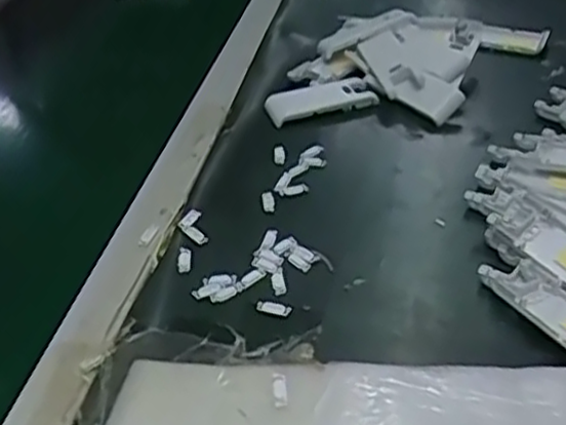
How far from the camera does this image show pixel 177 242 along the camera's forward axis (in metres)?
0.565

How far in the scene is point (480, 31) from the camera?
31.43 inches

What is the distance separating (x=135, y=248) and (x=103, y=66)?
31.98 inches

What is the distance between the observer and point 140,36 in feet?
3.937

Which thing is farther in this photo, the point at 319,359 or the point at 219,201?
the point at 219,201

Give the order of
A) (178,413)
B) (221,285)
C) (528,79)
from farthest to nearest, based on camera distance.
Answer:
(528,79)
(221,285)
(178,413)

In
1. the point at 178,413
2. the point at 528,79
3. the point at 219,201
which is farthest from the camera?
the point at 528,79

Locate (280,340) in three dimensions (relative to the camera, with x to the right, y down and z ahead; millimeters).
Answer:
(-2, 85, 493)

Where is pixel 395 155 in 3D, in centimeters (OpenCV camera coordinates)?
(9.9, -5.0, 65.2)

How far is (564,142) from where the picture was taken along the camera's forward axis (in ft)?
2.078

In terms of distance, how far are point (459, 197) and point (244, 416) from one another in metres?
0.262

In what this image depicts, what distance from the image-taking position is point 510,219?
53.7 cm

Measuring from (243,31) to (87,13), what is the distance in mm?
523

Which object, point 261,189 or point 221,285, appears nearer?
point 221,285

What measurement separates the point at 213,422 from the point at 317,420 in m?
0.060

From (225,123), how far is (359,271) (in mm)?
220

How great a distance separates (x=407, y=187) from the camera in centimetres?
61.5

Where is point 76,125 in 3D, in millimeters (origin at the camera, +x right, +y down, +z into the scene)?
(-389, -163, 1404)

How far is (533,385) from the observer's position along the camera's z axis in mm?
439

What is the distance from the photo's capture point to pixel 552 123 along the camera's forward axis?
66.0cm

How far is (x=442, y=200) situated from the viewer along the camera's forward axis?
0.596 meters

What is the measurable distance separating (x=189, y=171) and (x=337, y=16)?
0.335 m
